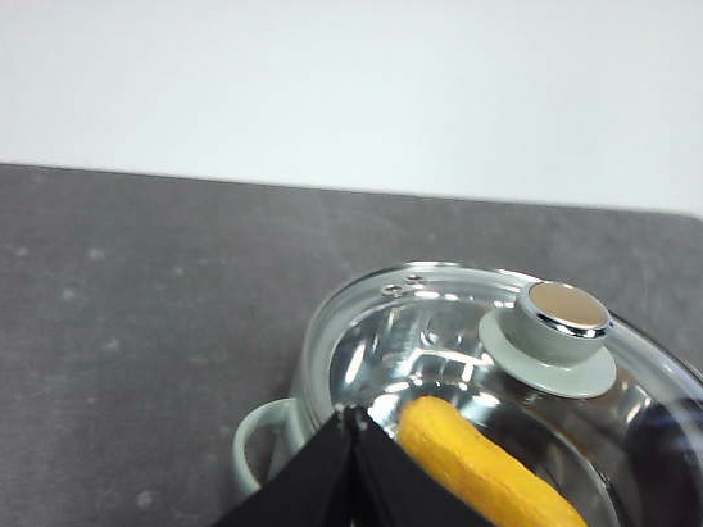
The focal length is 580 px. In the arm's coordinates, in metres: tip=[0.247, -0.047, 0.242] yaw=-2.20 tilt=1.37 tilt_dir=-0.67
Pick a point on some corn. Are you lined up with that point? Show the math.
Corn: at (486, 471)
Going straight down, the gripper lands: below the picture
Gap right in the picture ~ 0.105 m
Gap up in the picture ~ 0.132 m
Picture right, in the arm's axes = (cos(yaw), sin(yaw)) = (cos(-2.20), sin(-2.20)) = (-0.589, -0.808)
Picture up, in the arm's axes = (-sin(yaw), cos(yaw)) = (0.808, -0.589)
Move = gap right * picture right + gap up * picture up = 0.105 * (-0.589, -0.808) + 0.132 * (0.808, -0.589) = (0.045, -0.163) m
Goal = tip + move = (0.247, -0.047) + (0.045, -0.163) = (0.292, -0.210) m
Length of the move = sqrt(0.045**2 + (-0.163)**2) = 0.169 m
Lined up (within 0.02 m)? 0.169 >= 0.02, so no
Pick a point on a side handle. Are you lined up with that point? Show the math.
Side handle: at (262, 443)
Going straight down, the gripper lands: below the picture
Gap right in the picture ~ -0.023 m
Gap up in the picture ~ 0.208 m
Picture right, in the arm's axes = (cos(yaw), sin(yaw)) = (cos(-2.20), sin(-2.20)) = (-0.589, -0.808)
Picture up, in the arm's axes = (-sin(yaw), cos(yaw)) = (0.808, -0.589)
Move = gap right * picture right + gap up * picture up = -0.023 * (-0.589, -0.808) + 0.208 * (0.808, -0.589) = (0.182, -0.104) m
Goal = tip + move = (0.247, -0.047) + (0.182, -0.104) = (0.429, -0.151) m
Length of the move = sqrt(0.182**2 + (-0.104)**2) = 0.210 m
Lined up (within 0.02 m)? 0.210 >= 0.02, so no
